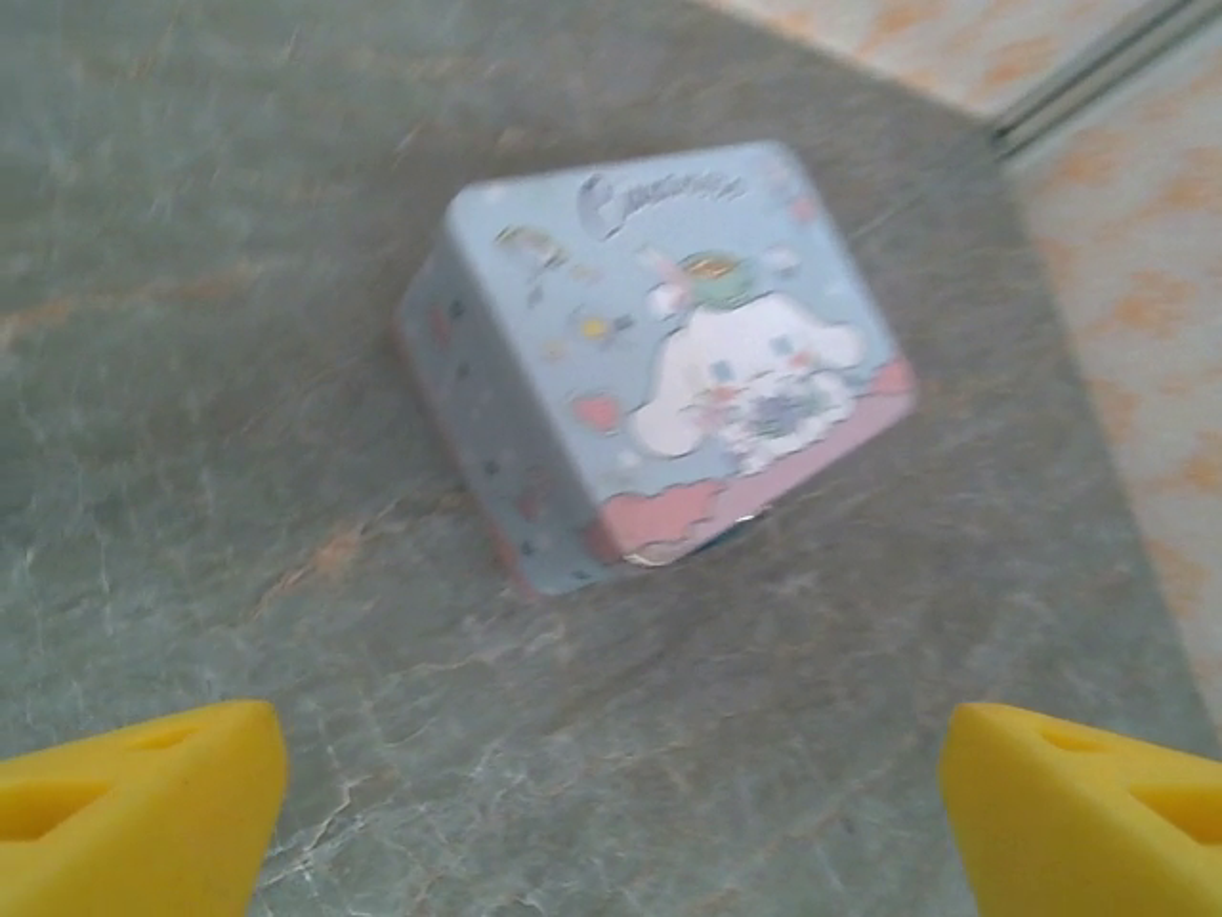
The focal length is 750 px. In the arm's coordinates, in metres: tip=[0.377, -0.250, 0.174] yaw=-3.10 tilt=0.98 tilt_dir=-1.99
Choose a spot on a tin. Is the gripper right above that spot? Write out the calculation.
Tin: at (650, 365)
Where the gripper would land: (314, 756)
Error right in the picture ≈ 0.071 m
Error up in the picture ≈ 0.116 m
Picture right, in the arm's axes = (cos(yaw), sin(yaw)) = (cos(-3.10), sin(-3.10)) = (-0.999, -0.042)
Picture up, in the arm's axes = (-sin(yaw), cos(yaw)) = (0.042, -0.999)
Move = error right · picture right + error up · picture up = 0.071 · (-0.999, -0.042) + 0.116 · (0.042, -0.999) = (-0.066, -0.119) m
New position = tip + move = (0.377, -0.250) + (-0.066, -0.119) = (0.311, -0.369) m
Length of the move = √((-0.066)² + (-0.119)²) = 0.136 m
Lined up (within 0.02 m)? 0.136 ≥ 0.02, so no
